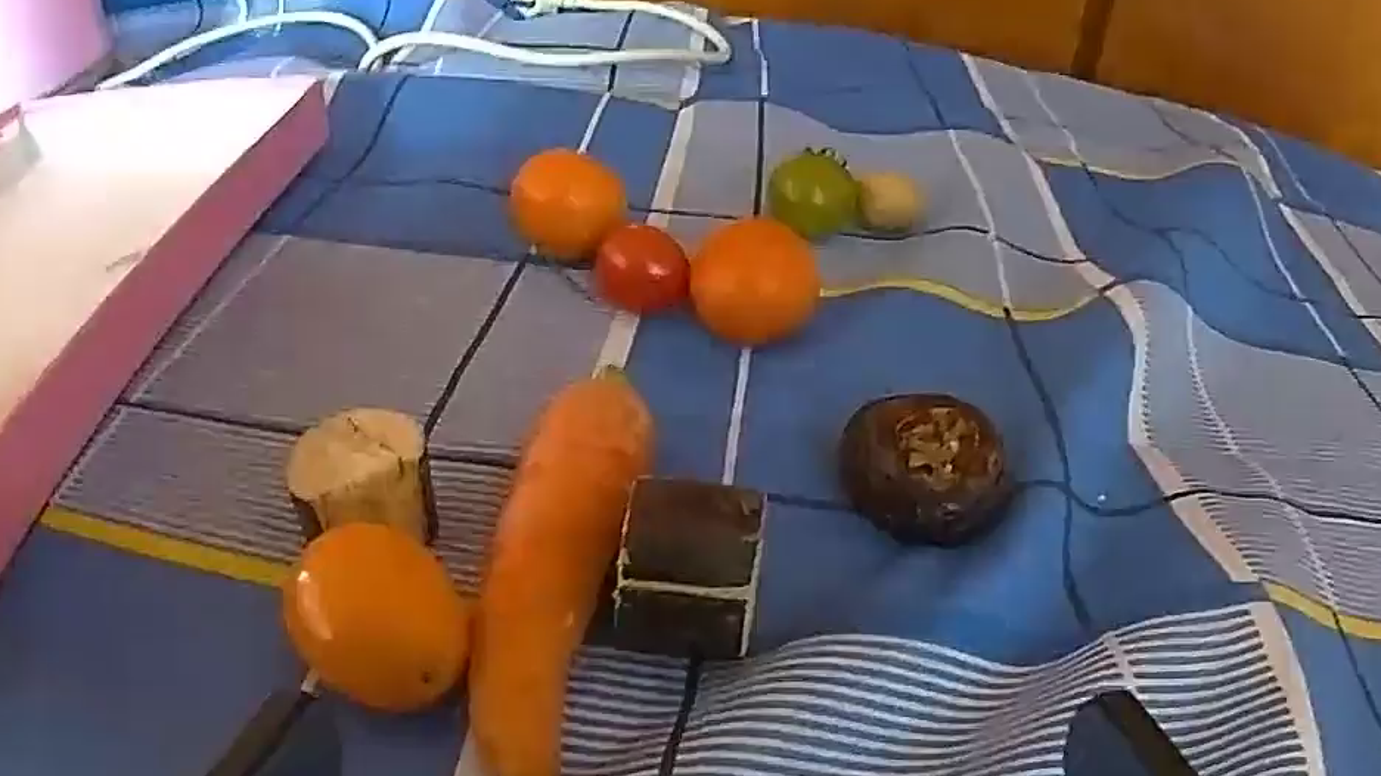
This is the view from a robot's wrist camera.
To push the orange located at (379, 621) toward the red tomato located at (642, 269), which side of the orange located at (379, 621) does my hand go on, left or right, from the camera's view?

Left

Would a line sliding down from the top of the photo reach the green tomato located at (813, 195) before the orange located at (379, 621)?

Yes

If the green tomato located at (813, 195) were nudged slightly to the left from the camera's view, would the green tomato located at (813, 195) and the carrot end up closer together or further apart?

Closer together

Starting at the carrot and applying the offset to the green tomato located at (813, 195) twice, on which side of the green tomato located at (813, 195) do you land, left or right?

Right

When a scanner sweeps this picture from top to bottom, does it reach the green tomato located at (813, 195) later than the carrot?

No

